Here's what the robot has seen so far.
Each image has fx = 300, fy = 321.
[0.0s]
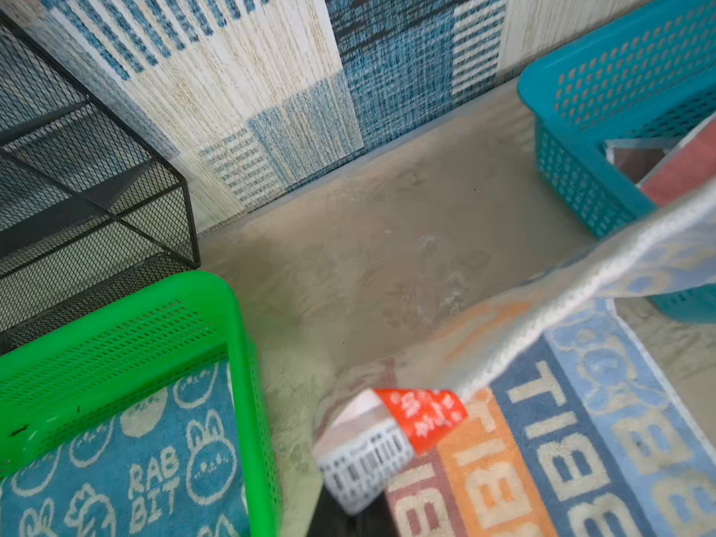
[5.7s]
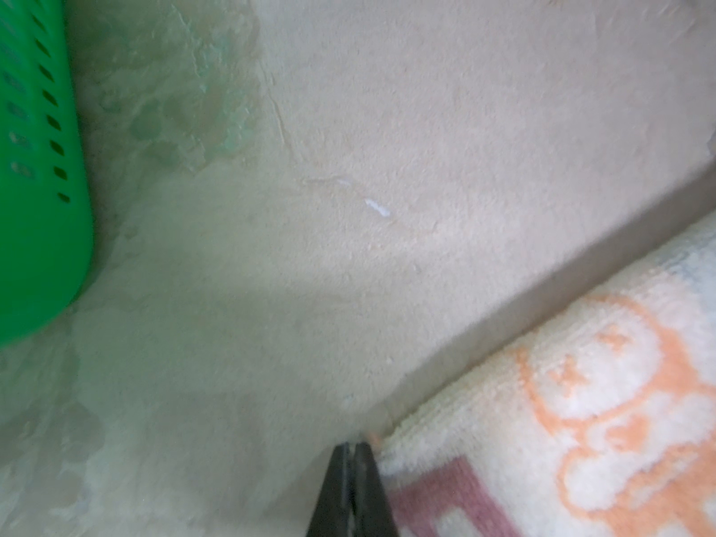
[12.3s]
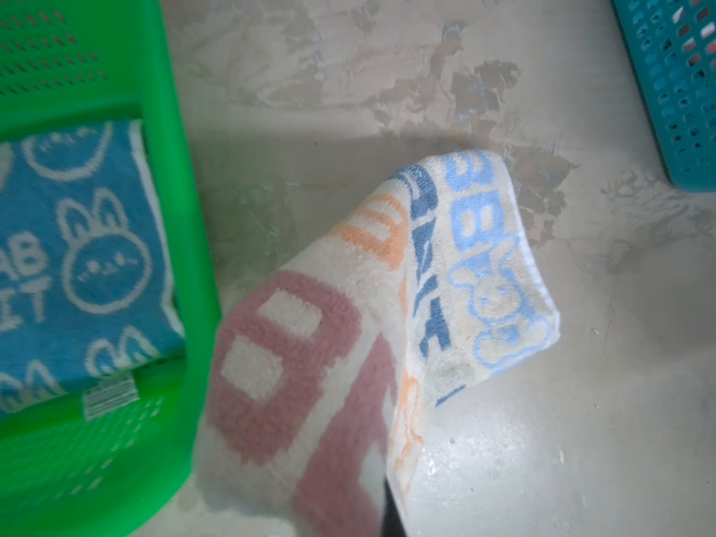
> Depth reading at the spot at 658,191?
around 25.0cm
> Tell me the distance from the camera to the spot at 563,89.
around 24.8cm
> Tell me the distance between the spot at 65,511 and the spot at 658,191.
around 41.4cm
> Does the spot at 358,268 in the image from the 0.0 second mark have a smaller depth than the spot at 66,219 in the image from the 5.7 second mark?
no
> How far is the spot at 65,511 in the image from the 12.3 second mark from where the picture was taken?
around 11.9cm
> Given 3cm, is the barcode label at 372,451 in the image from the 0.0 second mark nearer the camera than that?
no
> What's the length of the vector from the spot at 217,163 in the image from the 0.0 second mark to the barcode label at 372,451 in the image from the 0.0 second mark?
around 39.5cm
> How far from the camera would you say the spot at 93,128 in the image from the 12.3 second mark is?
around 17.5cm
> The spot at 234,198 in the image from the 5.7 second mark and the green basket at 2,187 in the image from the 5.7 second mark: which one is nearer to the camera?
the green basket at 2,187 in the image from the 5.7 second mark
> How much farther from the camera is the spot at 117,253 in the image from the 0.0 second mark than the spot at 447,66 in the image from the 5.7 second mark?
30.1cm
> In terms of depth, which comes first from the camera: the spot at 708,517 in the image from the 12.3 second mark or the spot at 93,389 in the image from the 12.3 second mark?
the spot at 93,389 in the image from the 12.3 second mark
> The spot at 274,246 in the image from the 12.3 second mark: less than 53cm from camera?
yes
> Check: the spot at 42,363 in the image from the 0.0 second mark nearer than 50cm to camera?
yes
